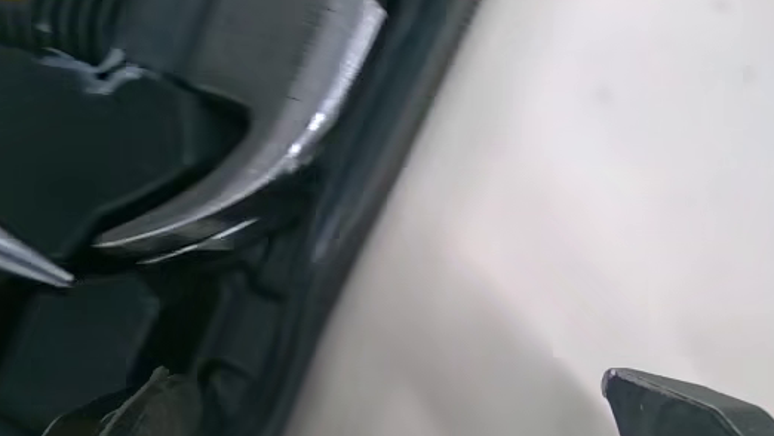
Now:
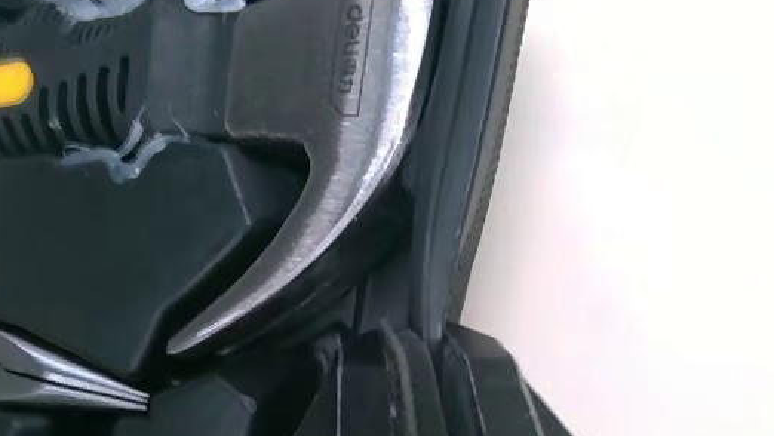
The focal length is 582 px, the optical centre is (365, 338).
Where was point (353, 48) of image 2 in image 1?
moved
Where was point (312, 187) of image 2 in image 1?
moved
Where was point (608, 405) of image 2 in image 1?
[697, 35]
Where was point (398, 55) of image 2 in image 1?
moved
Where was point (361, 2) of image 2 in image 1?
moved
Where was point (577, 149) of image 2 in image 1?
out of view
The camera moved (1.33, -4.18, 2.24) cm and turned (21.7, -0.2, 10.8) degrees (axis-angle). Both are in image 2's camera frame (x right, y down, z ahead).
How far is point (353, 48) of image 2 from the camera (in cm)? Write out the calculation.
Match in image 1: it moved, so can't triangulate
Depth ≈ 9.0 cm
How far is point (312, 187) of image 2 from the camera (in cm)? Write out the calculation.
Match in image 1: it moved, so can't triangulate
Depth ≈ 9.4 cm
